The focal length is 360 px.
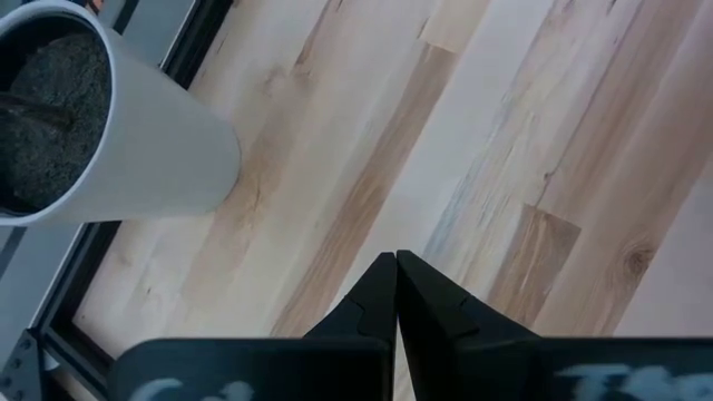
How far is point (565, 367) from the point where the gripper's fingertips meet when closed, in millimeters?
75

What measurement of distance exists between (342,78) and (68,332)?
0.347m

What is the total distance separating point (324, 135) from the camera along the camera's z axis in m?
0.300

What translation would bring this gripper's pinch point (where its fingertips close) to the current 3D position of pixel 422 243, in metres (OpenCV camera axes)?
(0.037, 0.010, 0.159)

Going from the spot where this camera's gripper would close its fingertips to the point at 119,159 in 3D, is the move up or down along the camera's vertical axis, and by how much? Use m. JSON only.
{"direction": "up", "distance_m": 0.043}

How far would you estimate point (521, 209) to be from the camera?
0.830ft

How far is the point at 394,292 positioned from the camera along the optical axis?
77mm

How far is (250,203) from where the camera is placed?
0.311 metres

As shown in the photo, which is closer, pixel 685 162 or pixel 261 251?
pixel 685 162

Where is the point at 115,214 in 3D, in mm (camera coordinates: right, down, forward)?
(-156, 7, 228)

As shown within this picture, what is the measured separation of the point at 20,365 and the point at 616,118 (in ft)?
1.757

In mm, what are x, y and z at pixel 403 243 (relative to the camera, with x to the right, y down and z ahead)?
(33, 30, 272)

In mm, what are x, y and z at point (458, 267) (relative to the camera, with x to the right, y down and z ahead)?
(71, 46, 260)

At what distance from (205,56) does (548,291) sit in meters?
0.354

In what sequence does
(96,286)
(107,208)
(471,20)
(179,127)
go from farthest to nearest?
(96,286) → (471,20) → (179,127) → (107,208)

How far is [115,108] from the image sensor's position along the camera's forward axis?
0.181 meters

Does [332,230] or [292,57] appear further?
[292,57]

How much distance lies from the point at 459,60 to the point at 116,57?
22.6 cm

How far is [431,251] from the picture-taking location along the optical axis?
266 millimetres

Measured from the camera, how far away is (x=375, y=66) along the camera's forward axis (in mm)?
295

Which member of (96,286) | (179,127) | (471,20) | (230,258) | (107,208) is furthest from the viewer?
(96,286)

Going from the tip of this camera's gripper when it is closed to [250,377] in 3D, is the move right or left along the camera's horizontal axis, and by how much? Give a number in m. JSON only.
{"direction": "left", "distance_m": 0.021}

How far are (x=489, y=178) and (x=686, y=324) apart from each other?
0.147 metres

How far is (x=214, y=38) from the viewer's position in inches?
13.46

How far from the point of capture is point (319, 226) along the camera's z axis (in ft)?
0.958

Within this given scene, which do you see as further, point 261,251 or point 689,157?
point 261,251

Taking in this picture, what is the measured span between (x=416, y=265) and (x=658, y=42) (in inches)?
10.66
